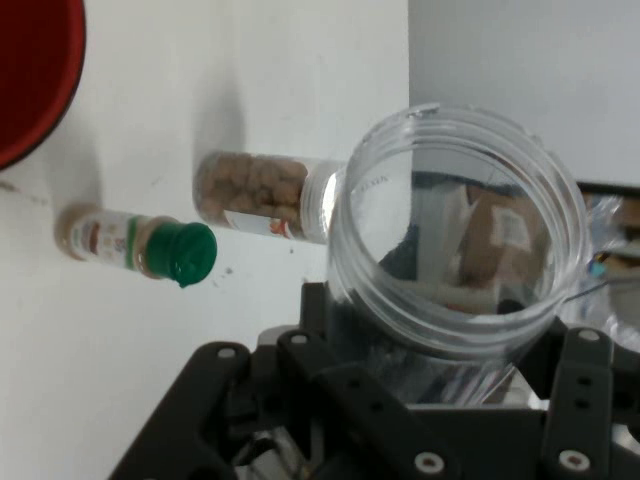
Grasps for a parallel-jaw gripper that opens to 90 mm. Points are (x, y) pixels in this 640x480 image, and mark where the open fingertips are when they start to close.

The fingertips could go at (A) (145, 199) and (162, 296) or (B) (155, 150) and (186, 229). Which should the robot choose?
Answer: A

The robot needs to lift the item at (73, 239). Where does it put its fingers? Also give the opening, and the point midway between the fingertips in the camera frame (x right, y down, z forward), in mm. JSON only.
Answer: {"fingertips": [[147, 299], [169, 198]], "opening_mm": 61, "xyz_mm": [-96, 5, 358]}

